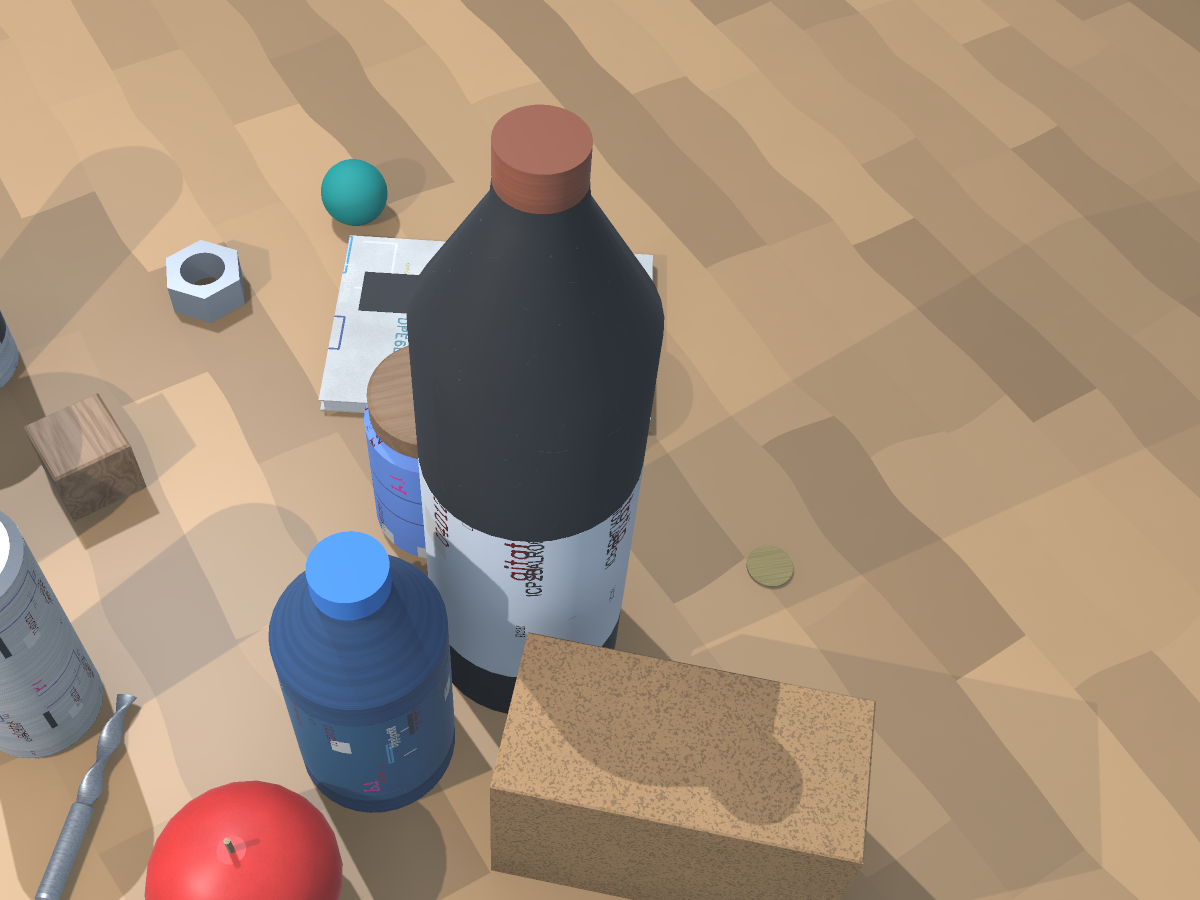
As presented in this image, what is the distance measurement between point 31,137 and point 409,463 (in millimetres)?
395

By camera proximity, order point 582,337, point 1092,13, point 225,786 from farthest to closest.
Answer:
point 1092,13 > point 225,786 > point 582,337

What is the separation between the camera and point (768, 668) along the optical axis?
64.7 cm

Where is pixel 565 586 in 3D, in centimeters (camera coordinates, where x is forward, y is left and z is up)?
(53.1, 1.4, -5.4)

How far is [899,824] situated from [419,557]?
0.853 feet

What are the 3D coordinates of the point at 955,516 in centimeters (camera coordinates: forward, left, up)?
(70.4, -18.5, -3.5)

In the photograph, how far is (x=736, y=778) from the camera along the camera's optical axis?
511 mm

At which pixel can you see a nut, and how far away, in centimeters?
(199, 268), 75.8 centimeters

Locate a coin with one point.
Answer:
(769,566)

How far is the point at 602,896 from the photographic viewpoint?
1.902ft

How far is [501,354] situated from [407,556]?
0.265 m

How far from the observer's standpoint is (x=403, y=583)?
51.4 cm

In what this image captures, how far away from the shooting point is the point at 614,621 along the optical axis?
1.977ft

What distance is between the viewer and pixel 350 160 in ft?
2.547

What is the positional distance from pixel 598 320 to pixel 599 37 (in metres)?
0.537

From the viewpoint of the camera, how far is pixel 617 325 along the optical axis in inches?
17.08

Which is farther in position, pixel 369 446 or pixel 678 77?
pixel 678 77

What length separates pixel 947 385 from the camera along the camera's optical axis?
2.474 feet

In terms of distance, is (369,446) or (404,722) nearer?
(404,722)
